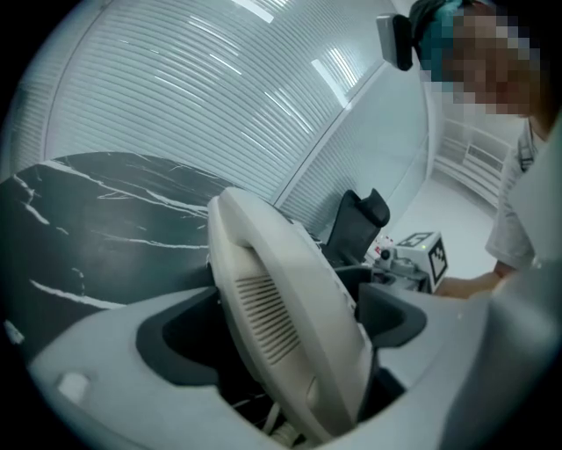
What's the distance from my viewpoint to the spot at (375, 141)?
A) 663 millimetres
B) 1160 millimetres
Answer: A
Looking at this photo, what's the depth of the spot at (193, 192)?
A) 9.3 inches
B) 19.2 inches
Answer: A
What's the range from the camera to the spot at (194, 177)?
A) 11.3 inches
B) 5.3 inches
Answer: A
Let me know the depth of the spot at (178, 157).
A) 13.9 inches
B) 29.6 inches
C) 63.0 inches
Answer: A
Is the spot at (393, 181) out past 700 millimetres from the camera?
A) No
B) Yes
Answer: B
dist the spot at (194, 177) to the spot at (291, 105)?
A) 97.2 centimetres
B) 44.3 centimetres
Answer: B
